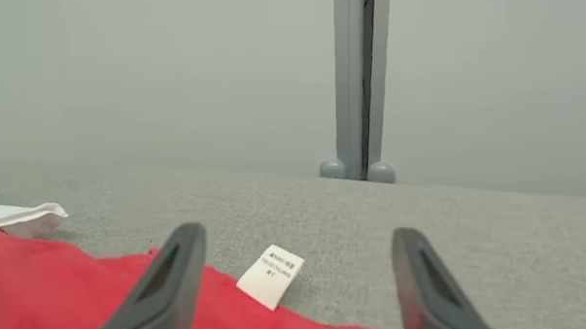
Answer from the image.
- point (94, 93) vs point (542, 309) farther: Point (94, 93)
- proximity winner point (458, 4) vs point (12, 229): Point (12, 229)
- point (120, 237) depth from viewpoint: 0.318 metres
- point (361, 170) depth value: 0.698 metres
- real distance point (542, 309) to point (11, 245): 0.278 metres
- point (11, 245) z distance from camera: 0.244 metres
